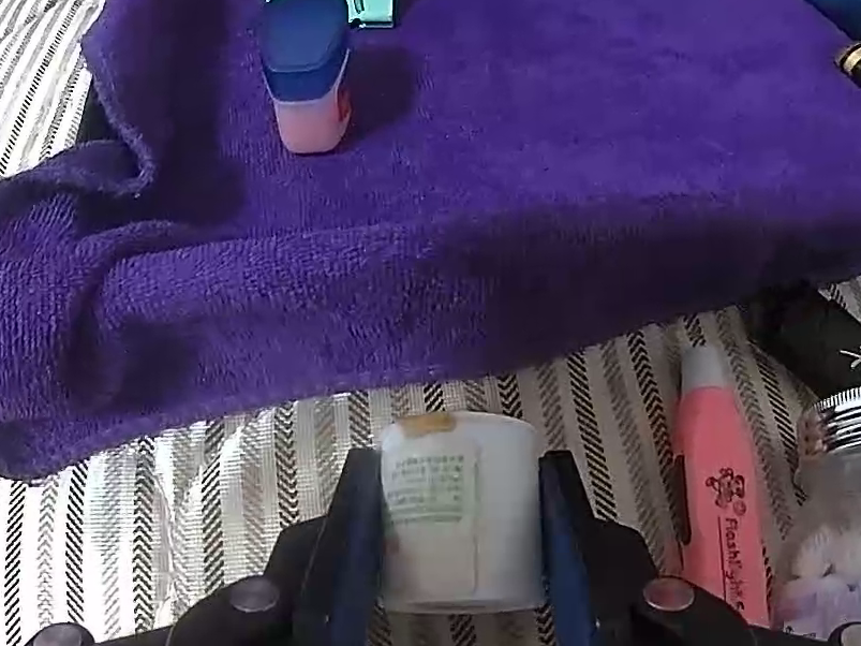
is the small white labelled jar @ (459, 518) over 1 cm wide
yes

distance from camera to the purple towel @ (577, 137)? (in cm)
roughly 17.5 cm

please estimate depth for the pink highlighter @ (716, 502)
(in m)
roughly 0.117 m

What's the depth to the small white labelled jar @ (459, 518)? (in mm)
roughly 100 mm

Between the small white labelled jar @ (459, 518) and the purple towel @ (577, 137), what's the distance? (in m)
roughly 0.114 m

